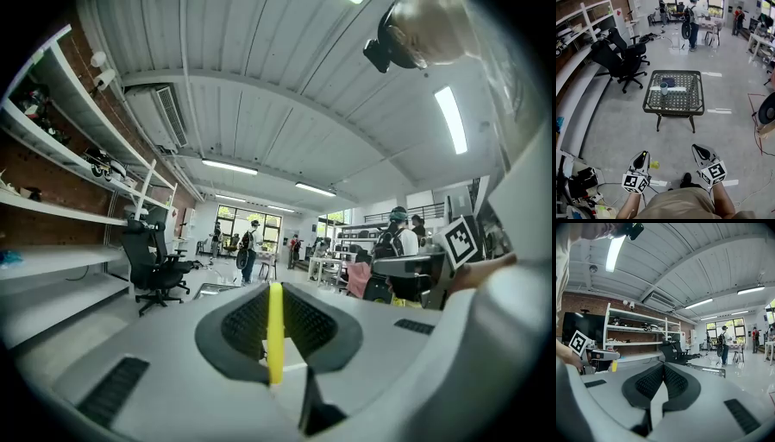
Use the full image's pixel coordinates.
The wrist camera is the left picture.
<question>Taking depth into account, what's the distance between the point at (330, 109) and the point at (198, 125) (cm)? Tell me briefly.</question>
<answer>Around 219 cm, point to point.</answer>
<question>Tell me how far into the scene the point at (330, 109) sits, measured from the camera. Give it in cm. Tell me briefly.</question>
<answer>Roughly 138 cm.</answer>
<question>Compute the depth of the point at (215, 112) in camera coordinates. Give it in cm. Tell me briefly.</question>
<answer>160 cm or so.</answer>
